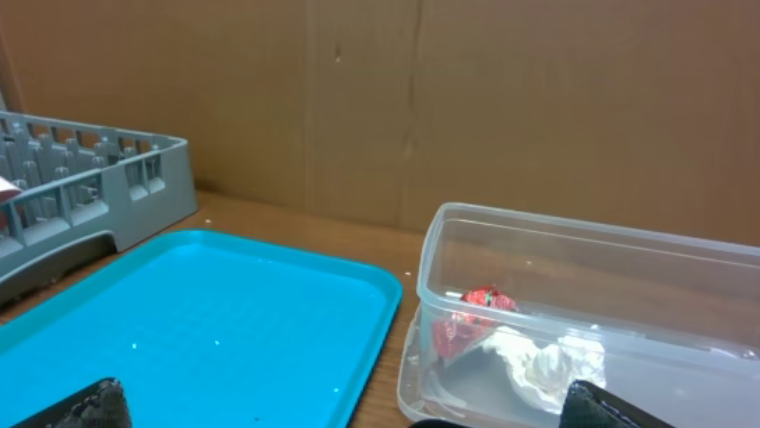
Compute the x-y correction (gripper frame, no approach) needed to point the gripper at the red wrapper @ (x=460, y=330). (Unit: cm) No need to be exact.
8 to the right / 11 down

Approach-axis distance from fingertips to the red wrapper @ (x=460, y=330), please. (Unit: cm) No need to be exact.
18

